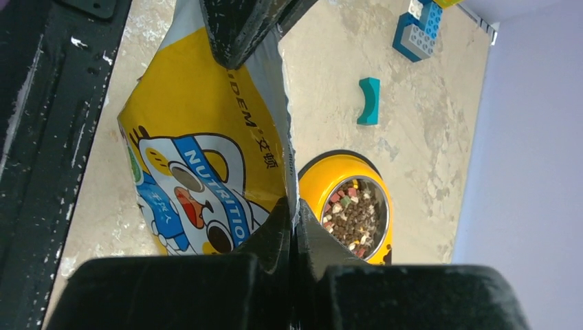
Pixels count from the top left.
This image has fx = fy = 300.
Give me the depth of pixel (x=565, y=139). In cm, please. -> 56.8 centimetres
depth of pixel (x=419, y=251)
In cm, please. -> 60.6 centimetres
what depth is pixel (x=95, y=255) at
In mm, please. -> 327 millimetres
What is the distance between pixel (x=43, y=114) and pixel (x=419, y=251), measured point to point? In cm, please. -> 63.1 centimetres
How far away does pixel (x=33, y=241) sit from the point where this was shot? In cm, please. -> 29.7 centimetres
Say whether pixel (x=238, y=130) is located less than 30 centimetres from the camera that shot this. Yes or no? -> yes
